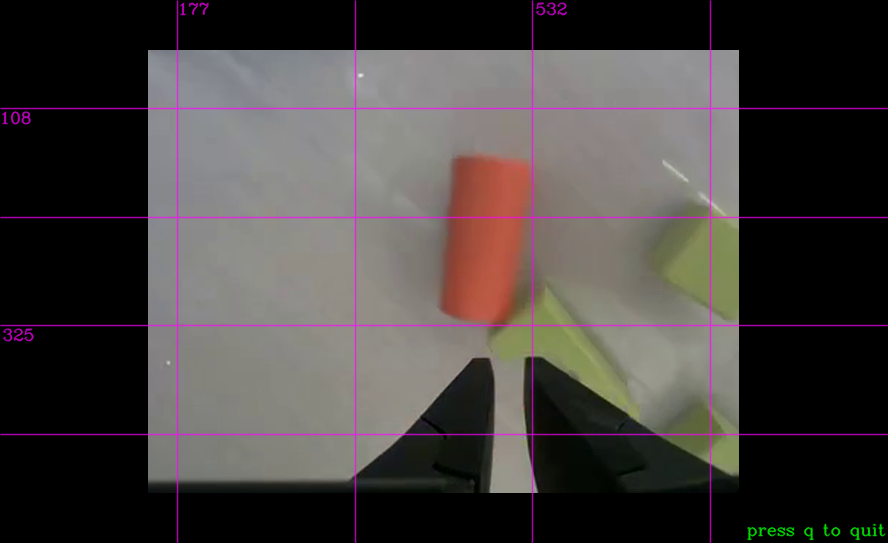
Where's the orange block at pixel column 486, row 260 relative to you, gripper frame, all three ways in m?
left 0.005 m / up 0.007 m / forward 0.080 m
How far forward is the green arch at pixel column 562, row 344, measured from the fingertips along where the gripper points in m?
~0.066 m
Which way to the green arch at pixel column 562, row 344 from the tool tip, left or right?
right
